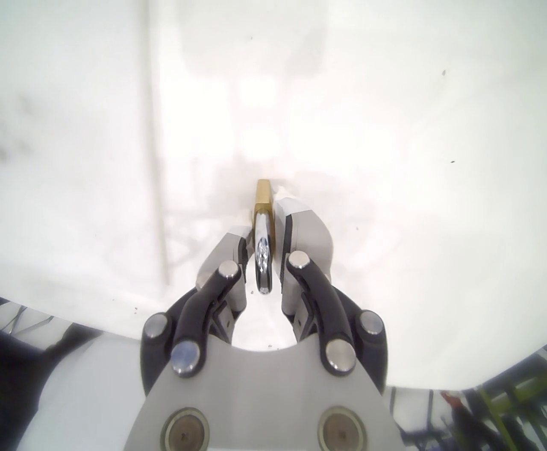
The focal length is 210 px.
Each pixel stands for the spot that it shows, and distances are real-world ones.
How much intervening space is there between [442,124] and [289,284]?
0.12m

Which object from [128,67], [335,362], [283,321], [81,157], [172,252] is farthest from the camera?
[283,321]

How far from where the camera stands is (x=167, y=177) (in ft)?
0.43

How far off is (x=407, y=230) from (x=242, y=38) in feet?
0.52

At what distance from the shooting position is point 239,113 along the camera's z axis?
11.1 cm

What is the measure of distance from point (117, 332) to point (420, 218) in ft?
1.10

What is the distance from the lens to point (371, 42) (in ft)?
0.30

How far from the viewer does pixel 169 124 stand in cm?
11.4

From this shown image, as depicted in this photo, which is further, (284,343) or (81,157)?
(284,343)

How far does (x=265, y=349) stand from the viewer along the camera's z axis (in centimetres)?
24.1

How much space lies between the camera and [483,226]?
0.14m

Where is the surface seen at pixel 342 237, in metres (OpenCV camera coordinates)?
(0.054, 0.015, 0.153)

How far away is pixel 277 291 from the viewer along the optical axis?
18.7cm

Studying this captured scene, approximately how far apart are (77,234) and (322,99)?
0.663 ft

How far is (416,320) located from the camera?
0.21 meters

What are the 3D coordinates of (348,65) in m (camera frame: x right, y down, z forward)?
(0.038, -0.075, 0.098)

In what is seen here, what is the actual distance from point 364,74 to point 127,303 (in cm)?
27.2

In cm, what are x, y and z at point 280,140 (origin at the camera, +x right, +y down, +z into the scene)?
(0.6, -4.4, 11.8)

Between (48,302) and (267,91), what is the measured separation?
1.034 feet

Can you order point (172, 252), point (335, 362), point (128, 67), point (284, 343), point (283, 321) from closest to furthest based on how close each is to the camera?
1. point (335, 362)
2. point (128, 67)
3. point (172, 252)
4. point (283, 321)
5. point (284, 343)

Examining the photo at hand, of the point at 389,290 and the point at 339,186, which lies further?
the point at 389,290

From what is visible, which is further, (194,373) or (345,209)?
(345,209)

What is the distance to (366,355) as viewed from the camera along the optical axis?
0.06 m
